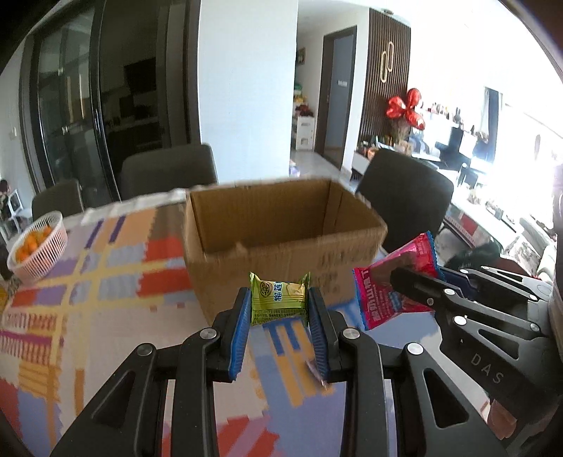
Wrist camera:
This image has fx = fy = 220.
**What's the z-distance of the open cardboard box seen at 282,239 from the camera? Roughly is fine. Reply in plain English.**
It's 39 centimetres away.

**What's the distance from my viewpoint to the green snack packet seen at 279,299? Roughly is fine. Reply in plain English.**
That's 12 centimetres.

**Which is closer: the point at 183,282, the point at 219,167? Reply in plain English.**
Closer: the point at 183,282

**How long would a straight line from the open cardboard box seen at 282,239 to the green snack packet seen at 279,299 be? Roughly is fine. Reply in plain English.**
Just about 28 centimetres.

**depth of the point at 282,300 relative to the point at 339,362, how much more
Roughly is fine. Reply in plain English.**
About 5 centimetres further away.

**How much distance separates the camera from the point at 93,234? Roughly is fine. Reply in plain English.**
Close to 44 centimetres.

